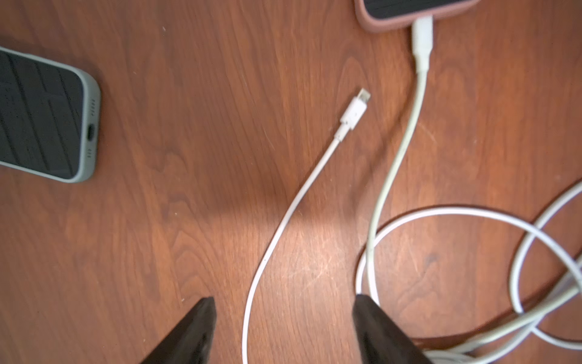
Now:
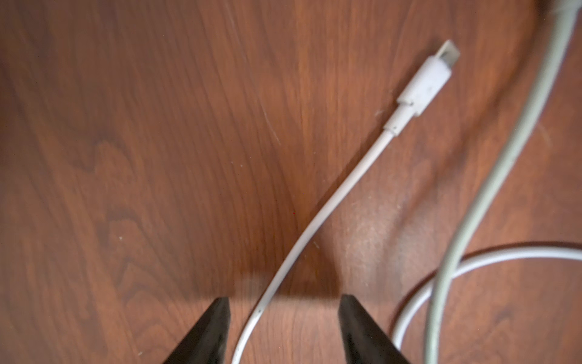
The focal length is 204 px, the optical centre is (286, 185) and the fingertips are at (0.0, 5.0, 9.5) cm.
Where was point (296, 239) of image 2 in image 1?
[287, 209]
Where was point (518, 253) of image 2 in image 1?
[432, 212]
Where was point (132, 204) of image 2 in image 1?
[184, 191]
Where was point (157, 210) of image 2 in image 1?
[200, 194]
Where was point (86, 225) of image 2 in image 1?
[155, 206]
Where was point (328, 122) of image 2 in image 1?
[302, 135]
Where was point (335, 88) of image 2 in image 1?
[304, 116]
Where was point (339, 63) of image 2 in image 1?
[306, 103]
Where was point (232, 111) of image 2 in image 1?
[246, 132]
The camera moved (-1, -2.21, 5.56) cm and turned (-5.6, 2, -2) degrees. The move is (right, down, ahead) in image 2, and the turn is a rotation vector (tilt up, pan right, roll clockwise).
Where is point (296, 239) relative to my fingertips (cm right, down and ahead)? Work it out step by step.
Same point in image 1: (287, 209)
Lens distortion: small
Corrected for the turn = (287, 209) rotated by (5.6, -2, 2) degrees = (279, 189)
Shift in y = 189 − 239 = -50 px
Pixels from centre = 189 − 185 = 4 px
Depth = (focal length × move down − pixels from centre × move ahead) / shift = (204 × (-2.21) − 4 × 5.56) / (-50) = (-450.84 − 22.24) / (-50) = -473.08 / (-50) = 9.5 cm
Right of the camera ≈ 0.5 cm
Down from the camera ≈ 2.3 cm
From the fingertips = (right, down, depth) − fingertips = (0.5, 2.3, 9.5) − (0.0, 5.0, 9.5) = (0.5, -2.7, 0.0) cm
Between the fingers? no
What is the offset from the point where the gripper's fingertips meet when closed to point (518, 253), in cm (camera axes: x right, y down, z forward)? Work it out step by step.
Same point in image 1: (432, 212)
Lens distortion: small
Corrected for the turn = (432, 212) rotated by (5.6, -2, 2) degrees = (420, 196)
Shift in x = 420 − 518 = -98 px
Pixels from centre = 420 − 286 = 134 px
Depth = (focal length × move right − pixels from centre × move ahead) / shift = (204 × (-1) − 134 × 5.56) / (-98) = (-204 − 745.04) / (-98) = -949.04 / (-98) = 9.7 cm
Right of the camera ≈ 11.1 cm
Down from the camera ≈ 3.0 cm
From the fingertips = (right, down, depth) − fingertips = (11.1, 3.0, 9.7) − (0.0, 5.0, 9.5) = (11.1, -2.0, 0.2) cm
Between the fingers? no
